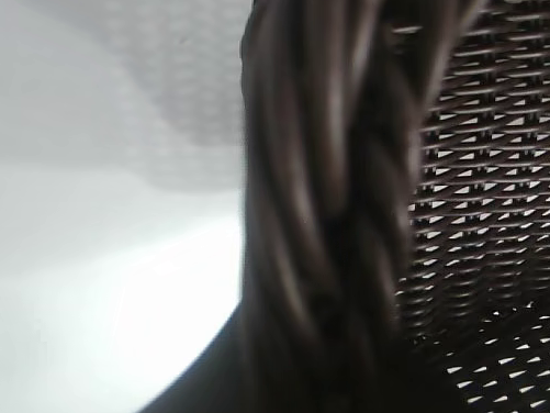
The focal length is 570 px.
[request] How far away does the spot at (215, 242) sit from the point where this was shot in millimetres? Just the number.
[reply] 263
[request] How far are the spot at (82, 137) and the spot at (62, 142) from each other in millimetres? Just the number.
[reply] 7
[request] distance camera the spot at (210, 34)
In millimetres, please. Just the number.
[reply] 217
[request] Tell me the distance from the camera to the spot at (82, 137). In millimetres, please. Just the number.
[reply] 219
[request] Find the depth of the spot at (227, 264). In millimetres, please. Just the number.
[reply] 271
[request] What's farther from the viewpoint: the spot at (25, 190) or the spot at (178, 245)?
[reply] spot at (178, 245)
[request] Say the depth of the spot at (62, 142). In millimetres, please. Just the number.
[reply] 217
